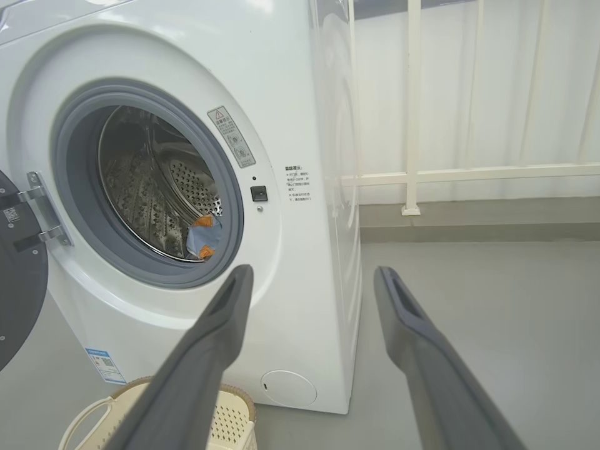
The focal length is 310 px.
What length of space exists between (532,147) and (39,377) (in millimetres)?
1669

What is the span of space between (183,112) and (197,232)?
0.262 meters

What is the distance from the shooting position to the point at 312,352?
19.53 inches

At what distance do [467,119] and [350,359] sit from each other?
917 millimetres

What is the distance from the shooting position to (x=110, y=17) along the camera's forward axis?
1.146 feet

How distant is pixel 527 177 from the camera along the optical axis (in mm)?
1031

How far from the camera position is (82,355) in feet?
2.683

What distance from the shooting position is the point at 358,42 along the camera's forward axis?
1010mm

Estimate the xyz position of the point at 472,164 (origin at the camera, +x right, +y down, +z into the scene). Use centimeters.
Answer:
(64.0, -22.3, 110.8)

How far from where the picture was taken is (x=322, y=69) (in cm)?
35.1

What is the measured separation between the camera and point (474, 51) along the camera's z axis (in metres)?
0.948

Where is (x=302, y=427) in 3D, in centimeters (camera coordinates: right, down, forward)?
(0.4, 37.5, 55.6)

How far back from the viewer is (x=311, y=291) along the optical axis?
445 millimetres

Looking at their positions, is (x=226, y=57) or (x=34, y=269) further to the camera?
(x=34, y=269)

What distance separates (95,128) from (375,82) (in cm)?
89.4

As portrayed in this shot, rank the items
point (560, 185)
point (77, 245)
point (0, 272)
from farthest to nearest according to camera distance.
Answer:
point (560, 185), point (77, 245), point (0, 272)

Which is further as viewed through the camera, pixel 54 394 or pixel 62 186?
pixel 54 394

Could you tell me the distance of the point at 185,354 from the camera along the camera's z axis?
66 millimetres

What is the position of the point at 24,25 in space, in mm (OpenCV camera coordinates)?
(-360, -261, 376)

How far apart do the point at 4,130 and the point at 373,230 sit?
1010 millimetres

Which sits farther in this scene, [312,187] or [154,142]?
[154,142]

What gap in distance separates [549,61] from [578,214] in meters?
0.510

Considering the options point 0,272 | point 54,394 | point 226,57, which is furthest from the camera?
point 54,394
